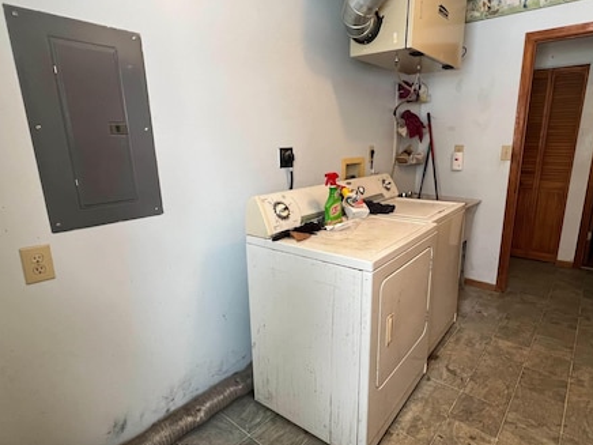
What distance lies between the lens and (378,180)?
2.41 metres

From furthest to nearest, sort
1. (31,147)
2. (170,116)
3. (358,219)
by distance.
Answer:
1. (358,219)
2. (170,116)
3. (31,147)

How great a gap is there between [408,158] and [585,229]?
2.08 m

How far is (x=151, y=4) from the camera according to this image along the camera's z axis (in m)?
1.36

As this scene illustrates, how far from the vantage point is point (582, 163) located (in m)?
3.18

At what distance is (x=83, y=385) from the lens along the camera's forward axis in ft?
4.48

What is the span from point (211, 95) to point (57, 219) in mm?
779

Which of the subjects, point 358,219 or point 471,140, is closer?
point 358,219

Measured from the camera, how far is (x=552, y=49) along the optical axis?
10.3 feet

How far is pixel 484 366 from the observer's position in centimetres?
197

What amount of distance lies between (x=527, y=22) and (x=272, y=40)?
1.99 meters

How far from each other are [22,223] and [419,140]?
9.31ft

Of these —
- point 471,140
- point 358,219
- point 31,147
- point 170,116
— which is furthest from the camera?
point 471,140

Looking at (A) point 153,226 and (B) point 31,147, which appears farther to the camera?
(A) point 153,226

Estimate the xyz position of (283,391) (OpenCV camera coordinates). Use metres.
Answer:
(-0.05, 0.81, 1.64)

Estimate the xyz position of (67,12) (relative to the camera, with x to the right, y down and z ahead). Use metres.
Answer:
(-0.73, -0.67, 1.18)

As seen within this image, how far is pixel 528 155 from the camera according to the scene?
3494 mm

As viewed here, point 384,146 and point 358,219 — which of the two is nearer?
point 358,219

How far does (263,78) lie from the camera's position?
176cm

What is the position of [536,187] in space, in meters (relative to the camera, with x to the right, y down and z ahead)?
(2.62, -0.38, 3.51)

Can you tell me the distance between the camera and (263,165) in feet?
6.07

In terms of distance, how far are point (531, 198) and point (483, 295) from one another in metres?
1.52

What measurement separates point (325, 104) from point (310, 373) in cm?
157
